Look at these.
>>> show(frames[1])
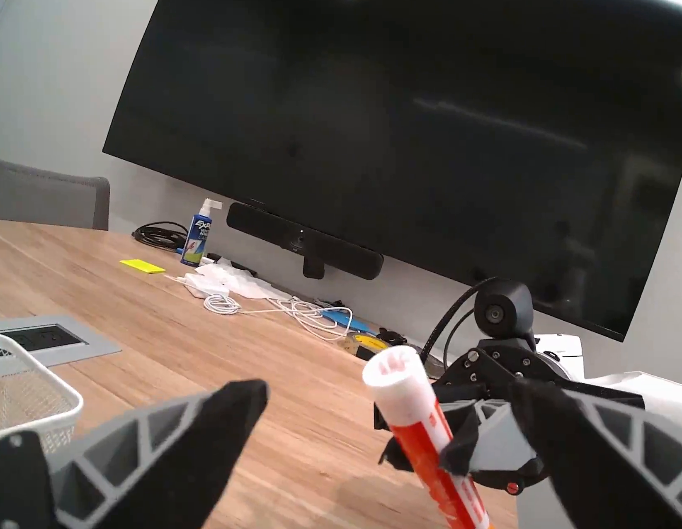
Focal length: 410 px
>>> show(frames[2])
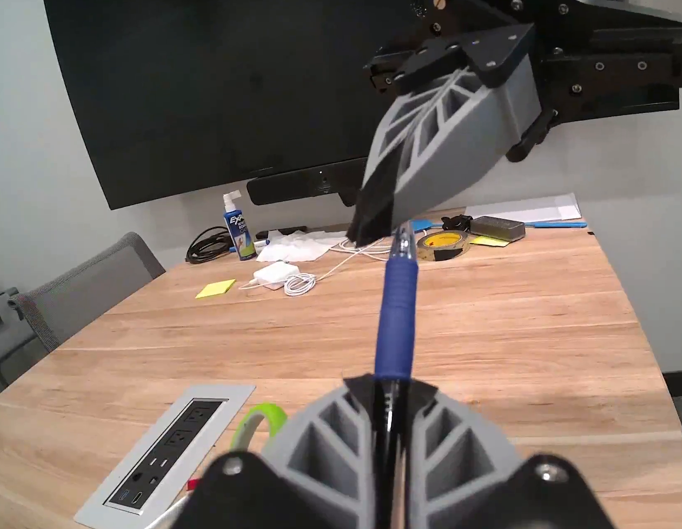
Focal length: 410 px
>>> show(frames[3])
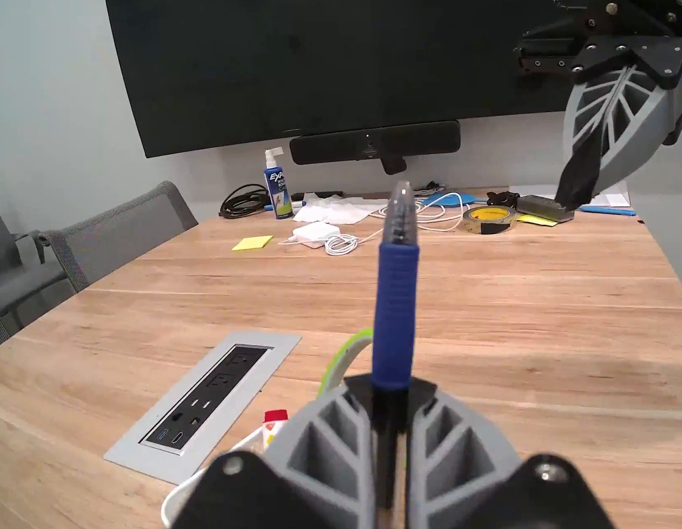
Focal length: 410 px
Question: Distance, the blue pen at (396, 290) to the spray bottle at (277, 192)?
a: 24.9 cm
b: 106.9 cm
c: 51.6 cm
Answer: b: 106.9 cm

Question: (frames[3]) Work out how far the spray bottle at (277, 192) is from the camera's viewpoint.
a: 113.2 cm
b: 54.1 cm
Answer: a: 113.2 cm

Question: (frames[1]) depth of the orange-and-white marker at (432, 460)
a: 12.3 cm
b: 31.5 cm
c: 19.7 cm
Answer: a: 12.3 cm

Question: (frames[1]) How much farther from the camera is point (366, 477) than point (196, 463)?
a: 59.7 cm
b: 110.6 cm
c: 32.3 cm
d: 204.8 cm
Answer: c: 32.3 cm

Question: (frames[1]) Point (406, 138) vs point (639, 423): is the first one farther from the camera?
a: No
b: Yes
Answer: b: Yes

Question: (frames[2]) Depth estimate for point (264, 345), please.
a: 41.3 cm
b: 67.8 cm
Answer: b: 67.8 cm

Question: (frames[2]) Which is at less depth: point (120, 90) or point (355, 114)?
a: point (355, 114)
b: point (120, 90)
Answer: a: point (355, 114)

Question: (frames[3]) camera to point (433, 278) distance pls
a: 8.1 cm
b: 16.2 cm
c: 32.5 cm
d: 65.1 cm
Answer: d: 65.1 cm

